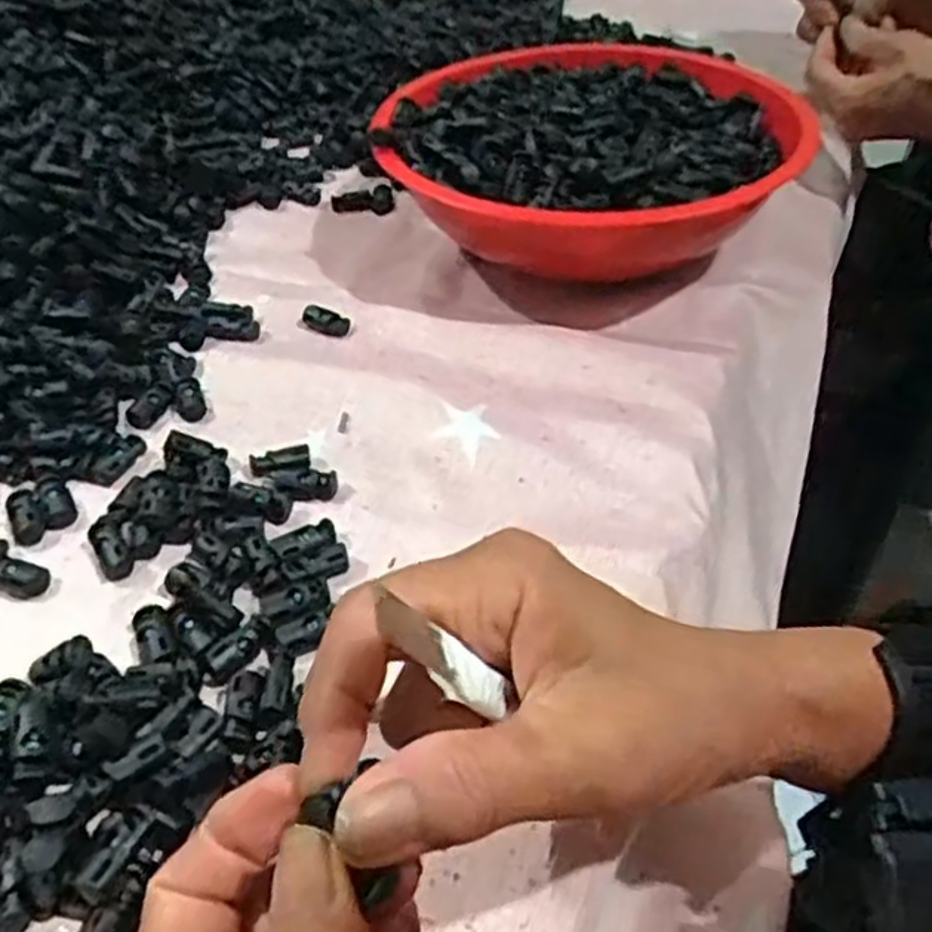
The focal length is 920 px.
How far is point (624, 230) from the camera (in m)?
0.521
